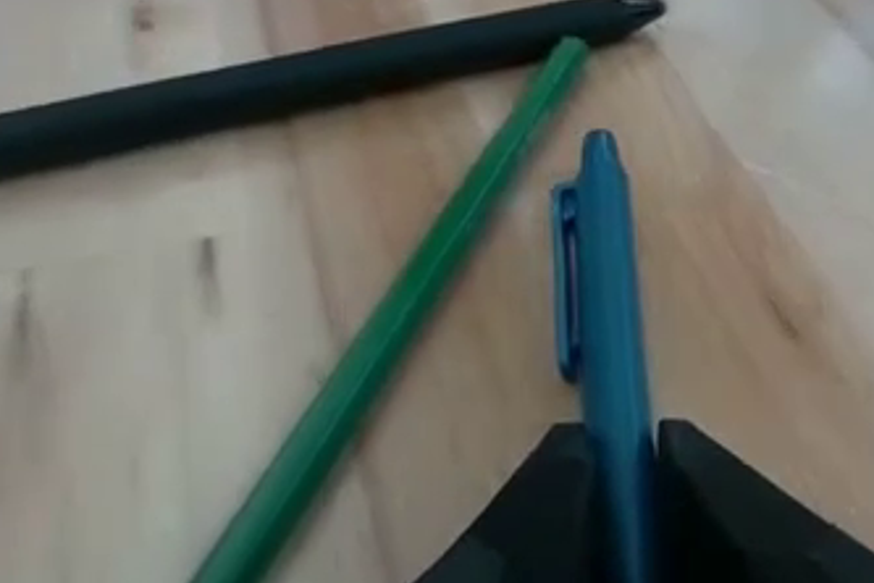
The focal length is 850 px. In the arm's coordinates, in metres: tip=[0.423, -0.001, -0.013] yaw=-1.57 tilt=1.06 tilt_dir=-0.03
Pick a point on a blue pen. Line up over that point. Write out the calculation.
Blue pen: at (599, 319)
Spot straight below the gripper: (619, 463)
Gap right in the picture ≈ -0.003 m
Gap up in the picture ≈ 0.015 m
Picture right, in the arm's axes = (cos(yaw), sin(yaw)) = (cos(-1.57), sin(-1.57)) = (0.001, -1.000)
Picture up, in the arm's axes = (-sin(yaw), cos(yaw)) = (1.000, 0.001)
Move = gap right × picture right + gap up × picture up = -0.003 × (0.001, -1.000) + 0.015 × (1.000, 0.001) = (0.015, 0.003) m
Target = tip + move = (0.423, -0.001) + (0.015, 0.003) = (0.438, 0.002) m
Length of the move = √(0.015² + 0.003²) = 0.015 m
Lined up already (within 0.02 m)? 0.015 < 0.02, so yes
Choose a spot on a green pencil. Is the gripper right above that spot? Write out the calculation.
Green pencil: at (232, 571)
Spot straight below the gripper: (619, 463)
Gap right in the picture ≈ -0.044 m
Gap up in the picture ≈ -0.018 m
Picture right, in the arm's axes = (cos(yaw), sin(yaw)) = (cos(-1.57), sin(-1.57)) = (0.001, -1.000)
Picture up, in the arm's axes = (-sin(yaw), cos(yaw)) = (1.000, 0.001)
Move = gap right × picture right + gap up × picture up = -0.044 × (0.001, -1.000) + (-0.018) × (1.000, 0.001) = (-0.018, 0.044) m
Target = tip + move = (0.423, -0.001) + (-0.018, 0.044) = (0.405, 0.043) m
Length of the move = √((-0.018)² + 0.044²) = 0.048 m
Lined up (within 0.02 m)? 0.048 ≥ 0.02, so no
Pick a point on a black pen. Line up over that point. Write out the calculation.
Black pen: at (11, 145)
Spot straight below the gripper: (619, 463)
Gap right in the picture ≈ -0.091 m
Gap up in the picture ≈ 0.046 m
Picture right, in the arm's axes = (cos(yaw), sin(yaw)) = (cos(-1.57), sin(-1.57)) = (0.001, -1.000)
Picture up, in the arm's axes = (-sin(yaw), cos(yaw)) = (1.000, 0.001)
Move = gap right × picture right + gap up × picture up = -0.091 × (0.001, -1.000) + 0.046 × (1.000, 0.001) = (0.046, 0.091) m
Target = tip + move = (0.423, -0.001) + (0.046, 0.091) = (0.469, 0.090) m
Length of the move = √(0.046² + 0.091²) = 0.102 m
Lined up already (within 0.02 m)? 0.102 ≥ 0.02, so no
